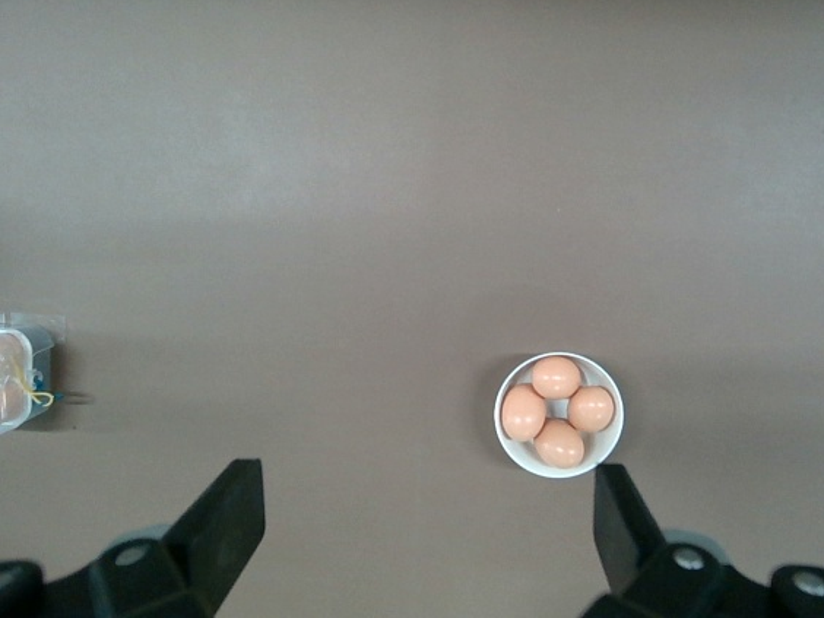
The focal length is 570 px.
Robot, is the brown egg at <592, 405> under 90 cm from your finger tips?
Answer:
yes
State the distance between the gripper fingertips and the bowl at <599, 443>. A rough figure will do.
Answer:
40 cm
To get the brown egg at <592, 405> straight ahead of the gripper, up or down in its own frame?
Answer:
down
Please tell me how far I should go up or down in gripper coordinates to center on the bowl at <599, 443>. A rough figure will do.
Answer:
down by 14 cm
